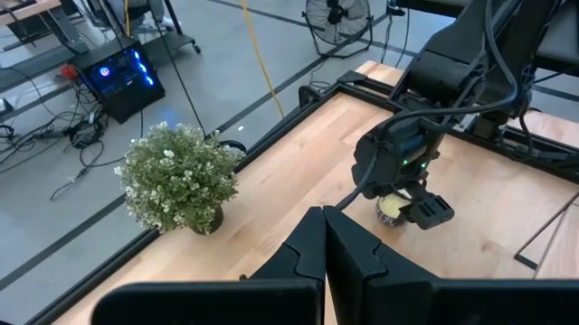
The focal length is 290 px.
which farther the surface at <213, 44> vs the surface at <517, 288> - the surface at <213, 44>
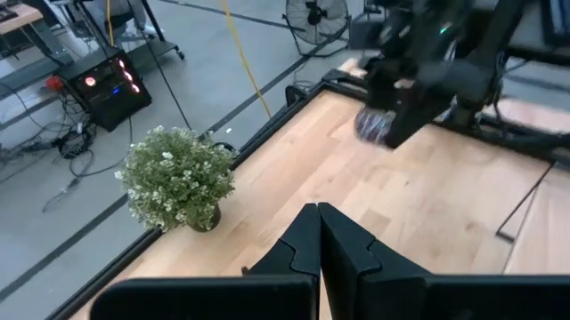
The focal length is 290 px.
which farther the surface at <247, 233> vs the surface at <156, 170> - the surface at <247, 233>
